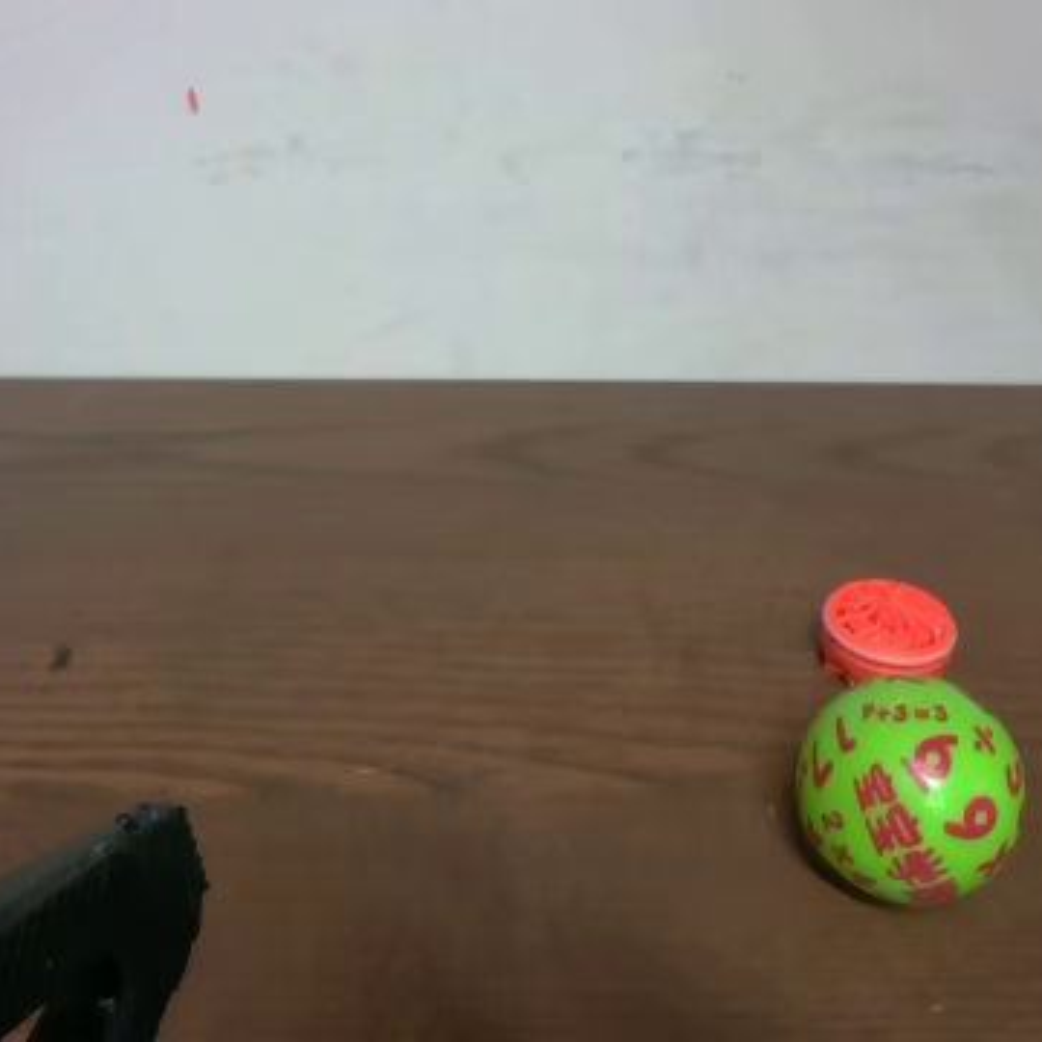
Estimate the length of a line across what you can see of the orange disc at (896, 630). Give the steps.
Real size ≈ 5.2 cm
Endpoints: (823, 630), (956, 630)
Size in the image = 956 - 823 = 133 px
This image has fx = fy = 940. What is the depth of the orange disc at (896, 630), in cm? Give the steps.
Depth = focal length * real size / size in the image = 940 * 5.2 / 133 = 36.8 cm
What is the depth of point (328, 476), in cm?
50.5
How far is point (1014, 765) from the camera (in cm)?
26.8
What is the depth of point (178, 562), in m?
0.434
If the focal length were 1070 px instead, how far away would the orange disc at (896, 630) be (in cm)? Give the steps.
Depth = focal length * real size / size in the image = 1070 * 5.2 / 133 = 41.8 cm
